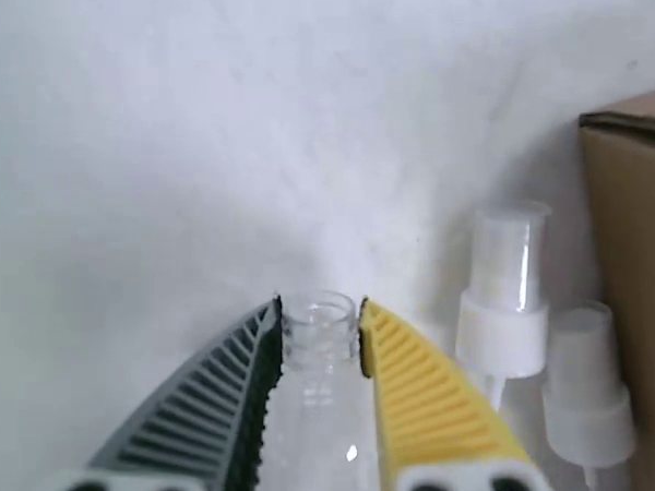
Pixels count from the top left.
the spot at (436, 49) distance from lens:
13 centimeters
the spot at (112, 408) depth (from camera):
17 centimeters
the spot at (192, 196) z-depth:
14 centimeters
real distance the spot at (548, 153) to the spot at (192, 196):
10 centimeters
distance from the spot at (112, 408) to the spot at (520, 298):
14 centimeters
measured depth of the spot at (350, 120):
14 centimeters
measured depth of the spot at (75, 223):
15 centimeters
